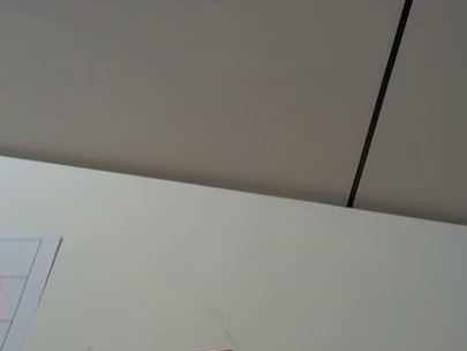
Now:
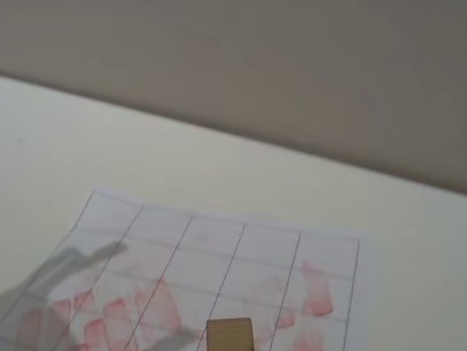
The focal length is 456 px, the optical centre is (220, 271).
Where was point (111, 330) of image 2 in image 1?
out of view
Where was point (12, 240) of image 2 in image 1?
out of view
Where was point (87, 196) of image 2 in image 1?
out of view
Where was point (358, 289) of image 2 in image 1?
[28, 288]
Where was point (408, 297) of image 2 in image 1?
[76, 289]
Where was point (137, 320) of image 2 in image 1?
out of view
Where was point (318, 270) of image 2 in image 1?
out of view
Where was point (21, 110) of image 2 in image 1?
out of view
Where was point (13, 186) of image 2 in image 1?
out of view
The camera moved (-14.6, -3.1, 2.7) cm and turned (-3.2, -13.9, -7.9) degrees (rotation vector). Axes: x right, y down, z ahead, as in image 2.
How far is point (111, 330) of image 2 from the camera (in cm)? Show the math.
Match in image 1: out of view, so can't triangulate
Depth ≈ 30.7 cm
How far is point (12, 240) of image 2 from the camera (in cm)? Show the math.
Match in image 1: out of view, so can't triangulate
Depth ≈ 36.0 cm
